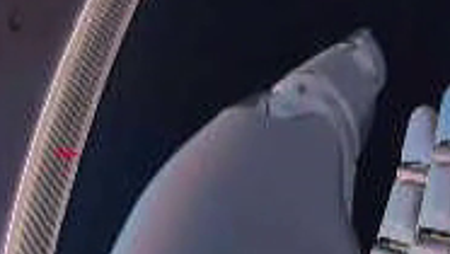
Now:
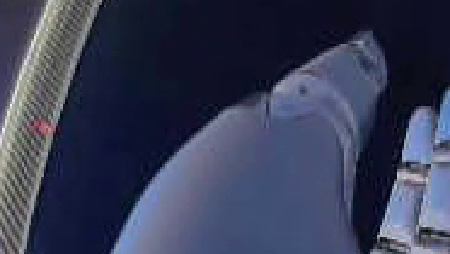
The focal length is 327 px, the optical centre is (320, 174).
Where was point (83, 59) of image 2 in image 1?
[107, 88]
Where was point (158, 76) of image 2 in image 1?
[183, 108]
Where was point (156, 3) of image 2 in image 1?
[180, 34]
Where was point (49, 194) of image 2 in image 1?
[73, 221]
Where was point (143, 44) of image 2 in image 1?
[168, 76]
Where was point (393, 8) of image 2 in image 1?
[419, 42]
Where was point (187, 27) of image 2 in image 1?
[212, 60]
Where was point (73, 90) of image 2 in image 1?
[98, 119]
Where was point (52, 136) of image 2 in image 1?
[76, 164]
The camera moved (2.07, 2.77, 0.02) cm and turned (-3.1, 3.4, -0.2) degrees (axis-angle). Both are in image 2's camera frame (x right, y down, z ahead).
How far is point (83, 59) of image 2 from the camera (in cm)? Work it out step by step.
In image 1: (107, 88)
Lens distortion: too large to triangulate
Depth ≈ 121.4 cm
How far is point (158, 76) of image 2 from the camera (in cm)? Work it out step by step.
In image 1: (183, 108)
Lens distortion: too large to triangulate
Depth ≈ 99.4 cm
